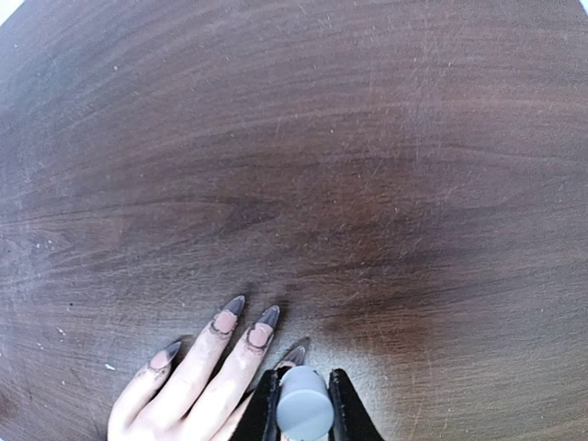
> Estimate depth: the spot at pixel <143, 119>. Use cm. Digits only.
18.2
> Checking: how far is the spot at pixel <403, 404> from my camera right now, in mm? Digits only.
132
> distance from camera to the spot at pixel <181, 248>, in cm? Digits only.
16.6
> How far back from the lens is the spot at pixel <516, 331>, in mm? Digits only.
123
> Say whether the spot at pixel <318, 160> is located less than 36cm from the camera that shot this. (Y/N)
Y
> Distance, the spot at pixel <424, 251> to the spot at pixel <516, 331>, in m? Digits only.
0.067
